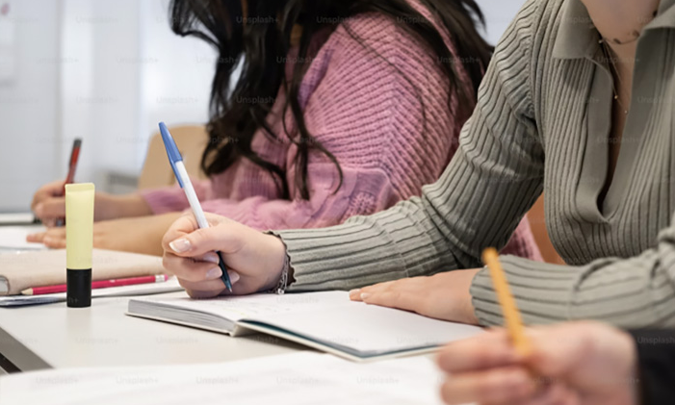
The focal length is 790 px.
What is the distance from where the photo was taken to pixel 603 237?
32.0 inches

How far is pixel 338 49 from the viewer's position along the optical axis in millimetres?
1384

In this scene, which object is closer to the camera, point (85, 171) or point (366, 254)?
point (366, 254)

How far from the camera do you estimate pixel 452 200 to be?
3.36 feet

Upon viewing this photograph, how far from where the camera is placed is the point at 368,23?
1381mm

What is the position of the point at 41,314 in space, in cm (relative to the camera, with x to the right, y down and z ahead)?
(-33, 12, 87)

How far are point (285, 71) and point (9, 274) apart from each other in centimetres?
71

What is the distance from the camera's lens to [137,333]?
78 cm

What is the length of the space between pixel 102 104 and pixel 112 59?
0.68 ft

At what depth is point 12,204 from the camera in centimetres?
356

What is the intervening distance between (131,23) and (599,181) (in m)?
2.99

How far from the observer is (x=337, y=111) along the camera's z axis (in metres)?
1.34

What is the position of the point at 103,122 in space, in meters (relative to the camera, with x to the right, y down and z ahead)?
(-1.06, -0.36, 3.55)

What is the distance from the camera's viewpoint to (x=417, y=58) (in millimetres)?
1327

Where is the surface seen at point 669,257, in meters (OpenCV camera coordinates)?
(0.25, 0.04, 0.58)

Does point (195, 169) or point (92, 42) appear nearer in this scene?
point (195, 169)

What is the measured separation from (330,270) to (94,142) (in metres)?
2.81

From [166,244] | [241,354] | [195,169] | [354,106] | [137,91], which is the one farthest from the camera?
[137,91]

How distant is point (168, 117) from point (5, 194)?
831 mm

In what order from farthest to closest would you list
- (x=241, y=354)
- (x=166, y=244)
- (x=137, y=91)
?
(x=137, y=91)
(x=166, y=244)
(x=241, y=354)

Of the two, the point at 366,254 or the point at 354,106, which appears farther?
the point at 354,106

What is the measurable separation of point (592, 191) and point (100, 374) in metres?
0.52

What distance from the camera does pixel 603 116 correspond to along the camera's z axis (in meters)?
0.85
